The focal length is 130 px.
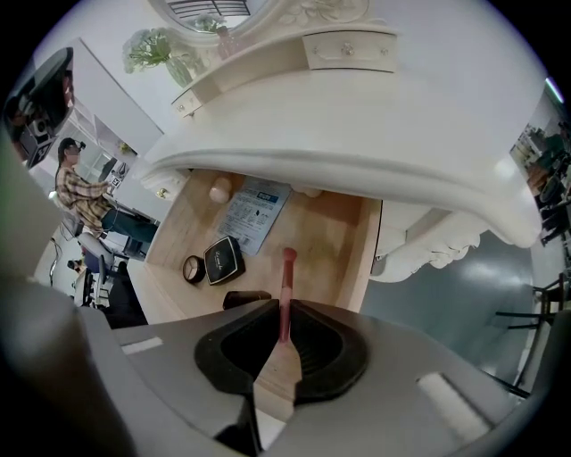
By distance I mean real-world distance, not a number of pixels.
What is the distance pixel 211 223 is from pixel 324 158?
0.848ft

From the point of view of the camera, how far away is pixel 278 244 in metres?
0.201

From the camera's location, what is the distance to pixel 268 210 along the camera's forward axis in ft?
0.746

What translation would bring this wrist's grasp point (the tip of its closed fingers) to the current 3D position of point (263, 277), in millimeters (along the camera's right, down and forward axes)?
(-25, 14, 82)

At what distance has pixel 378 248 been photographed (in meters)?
0.207

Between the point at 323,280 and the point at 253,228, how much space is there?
0.136 m

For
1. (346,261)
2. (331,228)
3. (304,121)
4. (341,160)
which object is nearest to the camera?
(341,160)

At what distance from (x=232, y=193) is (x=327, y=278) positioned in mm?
241

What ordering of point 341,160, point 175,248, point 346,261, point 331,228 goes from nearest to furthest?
point 341,160 < point 346,261 < point 331,228 < point 175,248

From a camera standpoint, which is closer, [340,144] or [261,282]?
[340,144]

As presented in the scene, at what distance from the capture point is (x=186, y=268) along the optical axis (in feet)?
0.708

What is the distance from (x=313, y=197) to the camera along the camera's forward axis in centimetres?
21.2

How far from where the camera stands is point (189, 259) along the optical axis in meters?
0.220

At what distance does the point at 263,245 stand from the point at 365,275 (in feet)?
0.492

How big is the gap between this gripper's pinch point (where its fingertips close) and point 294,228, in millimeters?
115

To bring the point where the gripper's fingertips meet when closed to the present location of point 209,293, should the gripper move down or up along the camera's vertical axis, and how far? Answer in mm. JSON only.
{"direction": "down", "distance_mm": 53}

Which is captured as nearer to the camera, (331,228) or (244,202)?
(331,228)

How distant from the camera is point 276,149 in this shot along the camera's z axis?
0.077 metres

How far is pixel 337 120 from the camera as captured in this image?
0.240 ft

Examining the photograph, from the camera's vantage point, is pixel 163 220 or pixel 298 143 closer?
pixel 298 143

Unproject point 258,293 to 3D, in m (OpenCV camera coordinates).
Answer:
(-0.036, 0.081, 0.164)

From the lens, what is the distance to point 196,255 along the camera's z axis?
0.238 m

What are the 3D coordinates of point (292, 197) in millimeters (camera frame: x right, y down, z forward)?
(11, -57, 224)

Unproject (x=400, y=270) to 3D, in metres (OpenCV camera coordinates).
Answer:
(0.245, 0.083, 0.231)

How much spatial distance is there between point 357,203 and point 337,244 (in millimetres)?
71

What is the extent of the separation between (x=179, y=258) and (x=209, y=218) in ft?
0.344

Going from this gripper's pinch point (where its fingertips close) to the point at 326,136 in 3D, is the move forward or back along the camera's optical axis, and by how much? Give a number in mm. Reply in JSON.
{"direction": "back", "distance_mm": 38}
